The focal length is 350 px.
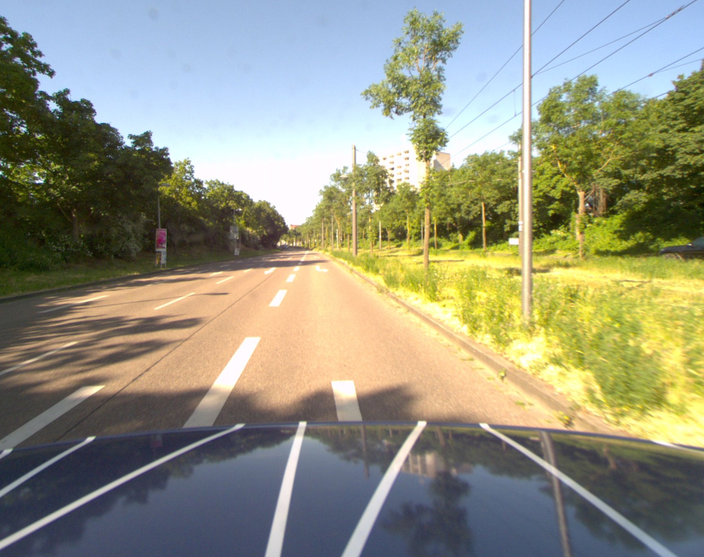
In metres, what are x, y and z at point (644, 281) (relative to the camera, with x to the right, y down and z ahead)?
(9.10, -0.01, 12.72)

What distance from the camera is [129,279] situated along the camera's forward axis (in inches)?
697

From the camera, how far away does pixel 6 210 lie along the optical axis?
61.2 ft

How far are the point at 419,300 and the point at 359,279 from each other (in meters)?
6.87

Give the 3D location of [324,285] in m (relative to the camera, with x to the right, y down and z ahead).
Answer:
(-1.19, 0.24, 13.68)

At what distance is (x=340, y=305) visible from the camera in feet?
30.4

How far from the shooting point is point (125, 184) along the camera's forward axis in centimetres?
1882

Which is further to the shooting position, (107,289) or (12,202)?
(12,202)

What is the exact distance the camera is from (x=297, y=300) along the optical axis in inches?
401

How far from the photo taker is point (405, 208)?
49.7 metres

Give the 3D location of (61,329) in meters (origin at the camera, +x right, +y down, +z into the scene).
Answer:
(-6.36, 1.14, 6.99)

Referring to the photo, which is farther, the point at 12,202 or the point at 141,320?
the point at 12,202

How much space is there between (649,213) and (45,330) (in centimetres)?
4303

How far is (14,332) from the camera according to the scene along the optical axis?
6807 millimetres

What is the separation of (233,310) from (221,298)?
2.32 metres

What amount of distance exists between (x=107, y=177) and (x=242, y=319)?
1866 cm

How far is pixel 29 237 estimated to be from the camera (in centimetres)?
1730

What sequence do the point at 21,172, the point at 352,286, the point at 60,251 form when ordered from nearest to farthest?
the point at 352,286 → the point at 60,251 → the point at 21,172

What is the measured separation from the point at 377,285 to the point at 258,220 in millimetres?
62990

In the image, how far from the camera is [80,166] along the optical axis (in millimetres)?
15734

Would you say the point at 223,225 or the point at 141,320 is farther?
the point at 223,225

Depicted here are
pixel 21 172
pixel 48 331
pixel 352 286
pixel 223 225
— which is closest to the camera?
pixel 48 331

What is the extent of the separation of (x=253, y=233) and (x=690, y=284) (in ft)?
204
